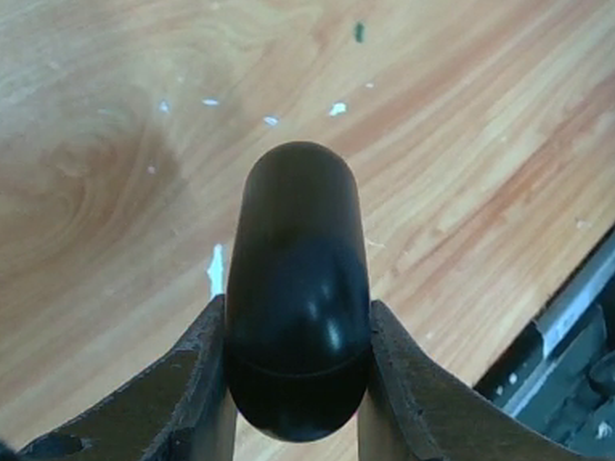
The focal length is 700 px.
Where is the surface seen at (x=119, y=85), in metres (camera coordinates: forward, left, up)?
(0.170, 0.046, 0.035)

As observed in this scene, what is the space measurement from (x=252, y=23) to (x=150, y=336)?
0.296 ft

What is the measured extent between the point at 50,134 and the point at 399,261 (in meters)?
0.130

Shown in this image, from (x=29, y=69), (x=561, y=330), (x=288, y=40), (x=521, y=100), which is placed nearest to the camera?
(x=29, y=69)

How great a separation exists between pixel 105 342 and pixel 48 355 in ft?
0.048

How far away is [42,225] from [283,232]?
0.075 m

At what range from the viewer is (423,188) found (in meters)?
0.250

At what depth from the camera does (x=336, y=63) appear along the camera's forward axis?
0.214 meters

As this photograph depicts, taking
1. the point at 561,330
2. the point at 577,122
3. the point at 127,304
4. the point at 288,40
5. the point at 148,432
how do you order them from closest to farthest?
the point at 148,432 → the point at 127,304 → the point at 288,40 → the point at 577,122 → the point at 561,330

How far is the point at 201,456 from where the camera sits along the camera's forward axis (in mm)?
80

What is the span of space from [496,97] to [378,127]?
6.7 cm

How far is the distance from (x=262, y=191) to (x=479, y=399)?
56 mm

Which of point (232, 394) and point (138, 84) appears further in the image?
point (138, 84)

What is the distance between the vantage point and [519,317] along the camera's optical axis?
1.002 feet

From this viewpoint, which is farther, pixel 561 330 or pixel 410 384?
pixel 561 330

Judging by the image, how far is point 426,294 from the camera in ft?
0.852

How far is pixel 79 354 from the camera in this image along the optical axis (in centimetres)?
17.4

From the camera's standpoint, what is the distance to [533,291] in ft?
1.019

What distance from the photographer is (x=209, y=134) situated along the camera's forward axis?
7.43 inches

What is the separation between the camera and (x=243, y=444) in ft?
0.698

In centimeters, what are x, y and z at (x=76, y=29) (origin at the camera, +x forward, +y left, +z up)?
(16.1, 5.4, 4.7)

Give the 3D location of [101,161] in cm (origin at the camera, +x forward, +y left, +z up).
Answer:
(17.0, 5.0, 1.7)

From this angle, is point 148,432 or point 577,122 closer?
point 148,432
